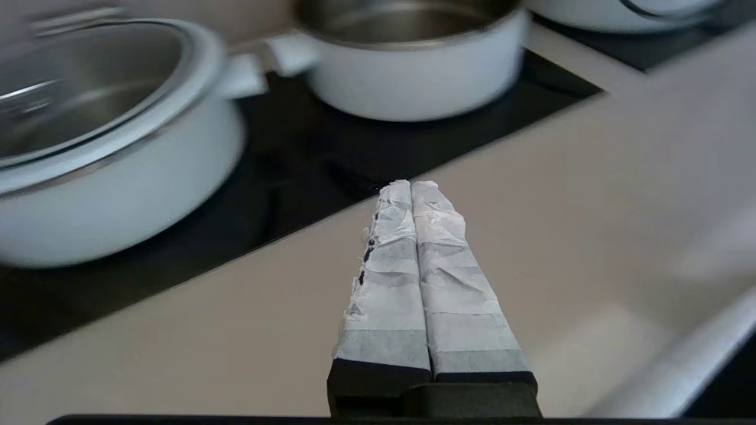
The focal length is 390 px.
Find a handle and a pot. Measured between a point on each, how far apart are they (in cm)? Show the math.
Handle: pixel (292, 48), depth ≈ 47.9 cm
Pot: pixel (408, 59), depth ≈ 43.3 cm
Difference across the image ≈ 14.5 cm
Depth difference = 47.9 − 43.3 = 4.6 cm
Distance = √(difference across the image² + depth difference²) = √(14.5² + 4.6²) = 15.2 cm
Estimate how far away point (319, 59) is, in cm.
48.1
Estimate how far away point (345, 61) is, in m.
0.45
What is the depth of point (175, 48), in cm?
47.2
